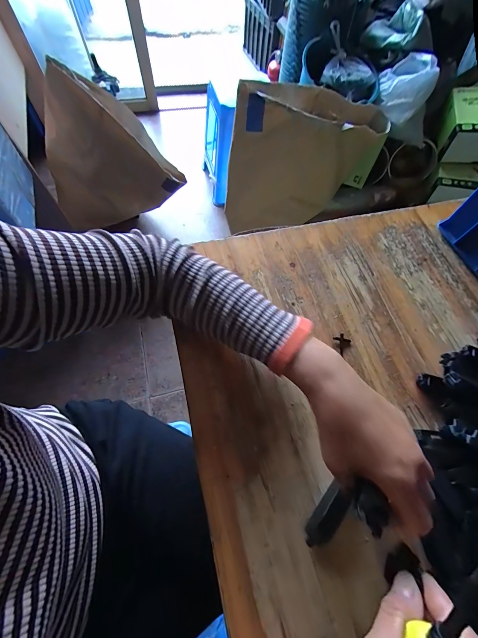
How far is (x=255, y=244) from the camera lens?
0.37 m

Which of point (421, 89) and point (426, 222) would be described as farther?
point (421, 89)

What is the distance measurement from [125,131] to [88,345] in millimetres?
763

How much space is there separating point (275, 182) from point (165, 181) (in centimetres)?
42.1

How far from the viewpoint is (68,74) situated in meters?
0.77

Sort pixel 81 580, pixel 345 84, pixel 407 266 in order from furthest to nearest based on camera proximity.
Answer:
pixel 345 84, pixel 407 266, pixel 81 580

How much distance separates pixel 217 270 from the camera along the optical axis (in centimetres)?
24.8

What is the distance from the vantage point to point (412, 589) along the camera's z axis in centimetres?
17.7

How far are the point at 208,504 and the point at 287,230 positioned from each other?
0.36m

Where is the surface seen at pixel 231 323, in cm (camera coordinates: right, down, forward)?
(-0.6, 0.4, 23.0)

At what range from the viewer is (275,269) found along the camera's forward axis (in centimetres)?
35.7

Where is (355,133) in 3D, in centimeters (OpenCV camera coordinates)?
(35.5, -56.8, 79.1)

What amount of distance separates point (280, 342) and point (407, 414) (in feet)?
0.63

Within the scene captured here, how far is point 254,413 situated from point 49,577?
0.19 metres

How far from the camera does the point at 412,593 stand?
0.17 meters

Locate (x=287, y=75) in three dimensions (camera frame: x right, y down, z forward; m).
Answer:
(0.212, -1.058, 1.125)

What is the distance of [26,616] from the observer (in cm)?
15.8

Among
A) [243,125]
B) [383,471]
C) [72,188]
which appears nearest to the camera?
[383,471]

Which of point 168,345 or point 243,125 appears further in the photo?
point 168,345

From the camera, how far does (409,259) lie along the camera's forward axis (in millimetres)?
379

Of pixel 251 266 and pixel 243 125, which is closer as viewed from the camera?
pixel 251 266

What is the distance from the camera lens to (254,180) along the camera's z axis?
3.217 ft

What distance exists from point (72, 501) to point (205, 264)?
0.906 feet
